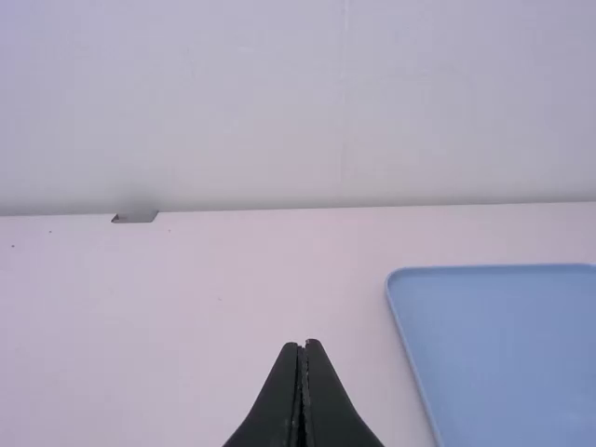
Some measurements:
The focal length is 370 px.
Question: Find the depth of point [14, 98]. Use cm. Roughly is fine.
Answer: Depth: 50 cm.

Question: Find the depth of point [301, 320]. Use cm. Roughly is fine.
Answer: Depth: 37 cm.

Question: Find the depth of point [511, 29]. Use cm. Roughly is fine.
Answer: Depth: 47 cm.

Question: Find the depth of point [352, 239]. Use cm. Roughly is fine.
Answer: Depth: 50 cm.

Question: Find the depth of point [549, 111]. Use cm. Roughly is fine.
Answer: Depth: 53 cm.

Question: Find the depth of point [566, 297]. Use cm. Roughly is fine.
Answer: Depth: 39 cm.

